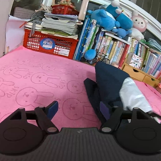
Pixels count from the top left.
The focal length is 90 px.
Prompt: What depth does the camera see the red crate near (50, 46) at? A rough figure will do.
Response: Approximately 53 centimeters.

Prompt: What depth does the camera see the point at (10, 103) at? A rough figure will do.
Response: Approximately 17 centimeters.

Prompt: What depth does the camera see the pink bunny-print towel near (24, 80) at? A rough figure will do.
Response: Approximately 26 centimeters.

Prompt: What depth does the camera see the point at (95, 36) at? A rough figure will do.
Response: Approximately 54 centimeters.

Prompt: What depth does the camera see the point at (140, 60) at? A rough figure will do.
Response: Approximately 60 centimeters.

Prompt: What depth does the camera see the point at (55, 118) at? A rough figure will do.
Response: Approximately 19 centimeters.

